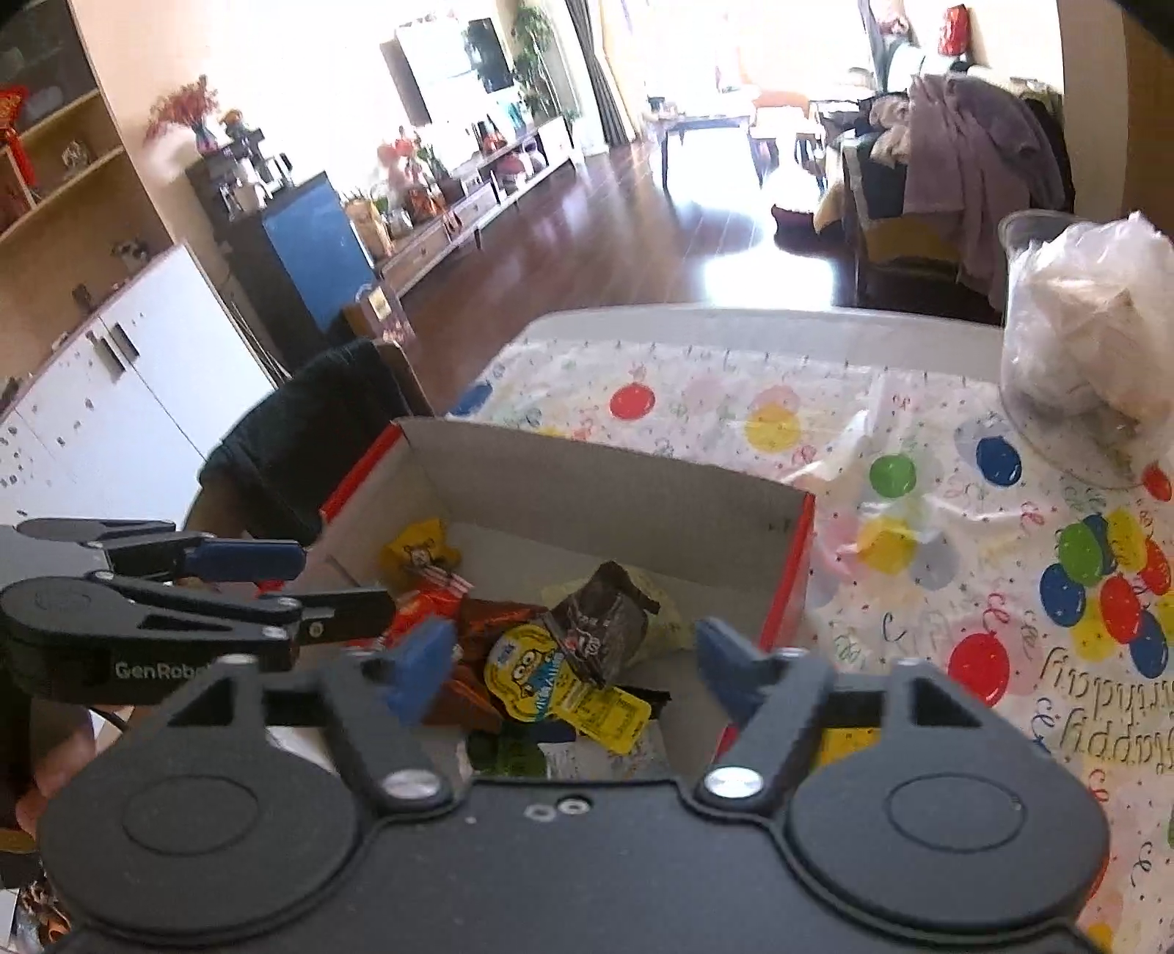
Q: Planning a pinch grasp on the brown chocolate pack @ column 602, row 624: how wide is it in cm?
A: Roughly 5.0 cm
Q: Please report the distance between the lens and the brown chocolate pack @ column 602, row 624. Use cm.
A: Roughly 25.2 cm
Q: Which is closer to the camera if you compare the small yellow pack @ column 423, row 551 and the yellow cartoon pouch?
A: The yellow cartoon pouch
Q: How far is the red-edged cardboard box from me, looking through this camera in cm?
A: Roughly 31.9 cm
